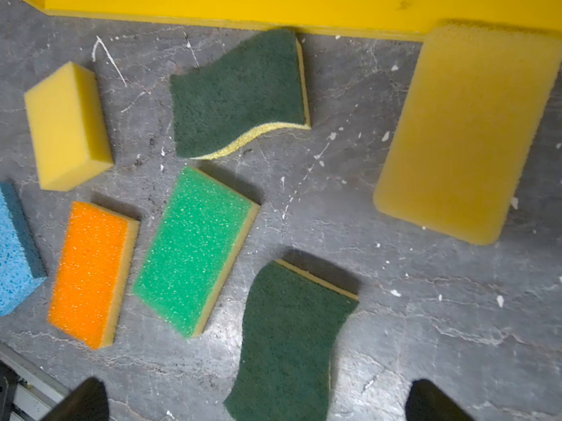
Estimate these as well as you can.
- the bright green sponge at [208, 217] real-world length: 113 mm
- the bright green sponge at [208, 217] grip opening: 69 mm
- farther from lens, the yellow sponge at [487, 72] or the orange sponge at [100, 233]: the orange sponge
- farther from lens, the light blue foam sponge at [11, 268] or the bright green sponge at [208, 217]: the light blue foam sponge
